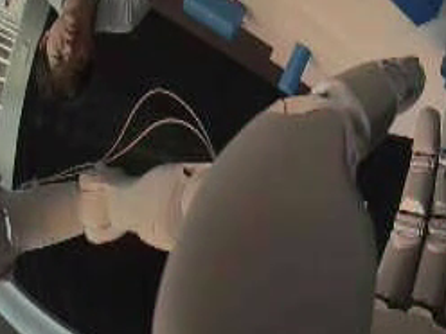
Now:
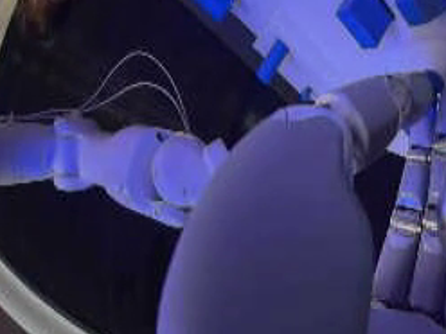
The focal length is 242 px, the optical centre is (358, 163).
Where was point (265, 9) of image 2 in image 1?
[279, 13]
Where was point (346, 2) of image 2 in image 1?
out of view
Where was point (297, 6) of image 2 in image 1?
out of view
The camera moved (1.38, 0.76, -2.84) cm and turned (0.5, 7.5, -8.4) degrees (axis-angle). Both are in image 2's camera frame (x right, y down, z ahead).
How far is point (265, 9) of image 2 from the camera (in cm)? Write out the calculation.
Same point in image 1: (279, 13)
Lens distortion: too large to triangulate
Depth by eye ~ 20.2 cm
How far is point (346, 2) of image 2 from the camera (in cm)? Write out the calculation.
Same point in image 1: out of view, so can't triangulate
Depth by eye ~ 9.7 cm
